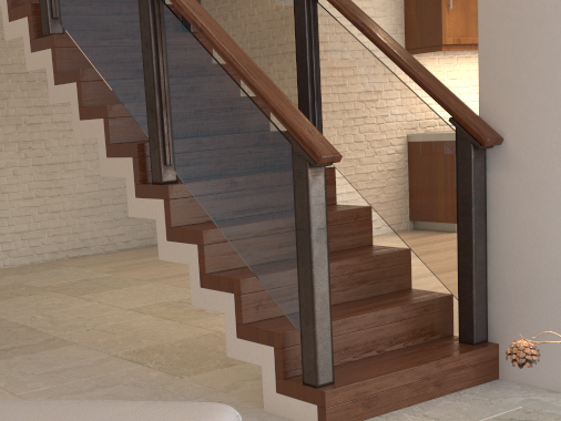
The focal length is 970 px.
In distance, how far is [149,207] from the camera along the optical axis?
176 inches

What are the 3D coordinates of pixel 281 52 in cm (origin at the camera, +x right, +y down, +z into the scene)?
(0, -81, 510)

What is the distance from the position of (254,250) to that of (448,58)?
20.6ft

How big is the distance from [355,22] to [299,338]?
1.57m

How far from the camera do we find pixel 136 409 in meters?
2.29

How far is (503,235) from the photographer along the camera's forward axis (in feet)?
13.7

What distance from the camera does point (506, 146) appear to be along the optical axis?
4.14 metres

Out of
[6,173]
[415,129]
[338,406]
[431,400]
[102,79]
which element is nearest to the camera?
[338,406]

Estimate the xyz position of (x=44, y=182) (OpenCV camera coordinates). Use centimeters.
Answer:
(-216, -26, 877)

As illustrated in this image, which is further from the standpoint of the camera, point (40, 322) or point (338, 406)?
point (40, 322)

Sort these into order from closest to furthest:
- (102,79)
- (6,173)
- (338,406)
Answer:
(338,406) → (102,79) → (6,173)

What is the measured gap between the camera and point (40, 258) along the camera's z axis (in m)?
8.77

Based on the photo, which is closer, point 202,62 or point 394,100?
point 202,62

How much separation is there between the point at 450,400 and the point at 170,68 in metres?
1.86

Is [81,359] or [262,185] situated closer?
[262,185]

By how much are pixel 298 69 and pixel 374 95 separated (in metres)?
0.51

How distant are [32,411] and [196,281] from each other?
1941 mm

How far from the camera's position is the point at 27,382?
14.9 ft

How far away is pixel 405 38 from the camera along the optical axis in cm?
938

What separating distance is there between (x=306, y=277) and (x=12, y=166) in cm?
555

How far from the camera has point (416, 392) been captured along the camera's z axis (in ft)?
12.9

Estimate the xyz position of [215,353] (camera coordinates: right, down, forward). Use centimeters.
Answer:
(-33, 74, 495)

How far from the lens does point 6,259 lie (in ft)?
28.1
